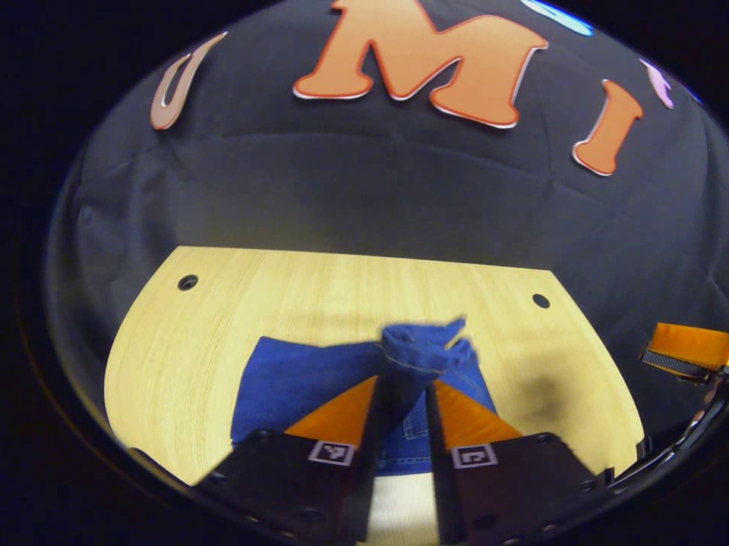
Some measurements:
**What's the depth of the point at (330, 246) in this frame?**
around 62.0 cm

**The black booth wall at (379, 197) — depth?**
around 48.3 cm

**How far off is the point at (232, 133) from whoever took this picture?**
around 35.4 cm

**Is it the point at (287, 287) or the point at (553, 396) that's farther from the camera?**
the point at (287, 287)

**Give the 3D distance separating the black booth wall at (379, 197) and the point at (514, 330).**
around 44.9 cm

